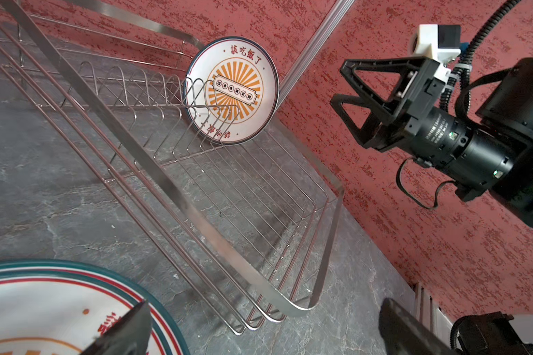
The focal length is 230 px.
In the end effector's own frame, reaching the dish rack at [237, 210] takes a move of 42 millimeters left, 120 millimeters down and 255 millimeters forward.
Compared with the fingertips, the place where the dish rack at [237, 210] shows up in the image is higher.
